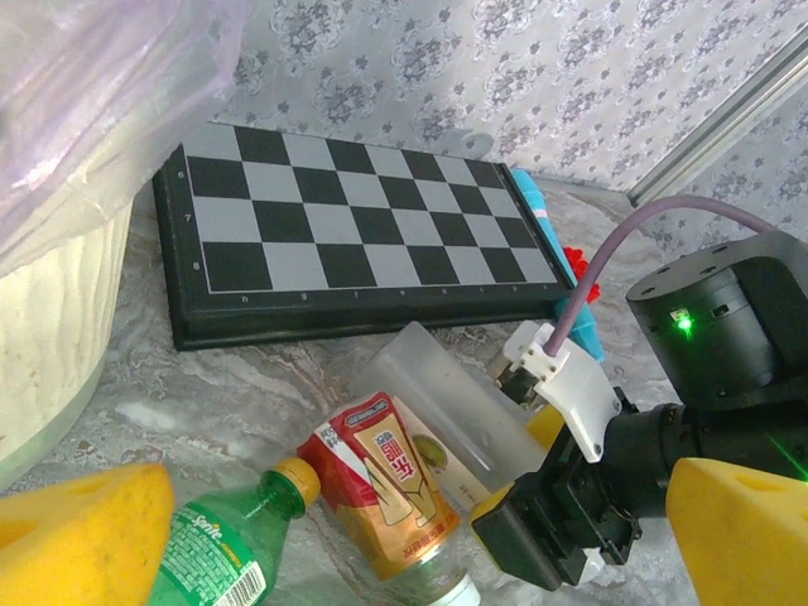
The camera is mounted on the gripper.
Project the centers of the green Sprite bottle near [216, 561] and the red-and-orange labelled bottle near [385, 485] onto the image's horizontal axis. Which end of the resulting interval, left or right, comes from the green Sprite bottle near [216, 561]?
Left.
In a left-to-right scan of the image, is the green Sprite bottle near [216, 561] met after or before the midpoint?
Before.
